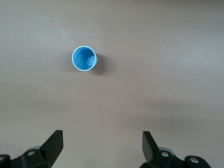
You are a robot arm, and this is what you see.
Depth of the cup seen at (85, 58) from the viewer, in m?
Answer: 0.536 m.
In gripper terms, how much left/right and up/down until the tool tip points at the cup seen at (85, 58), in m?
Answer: 0.096 m left, 0.118 m up.
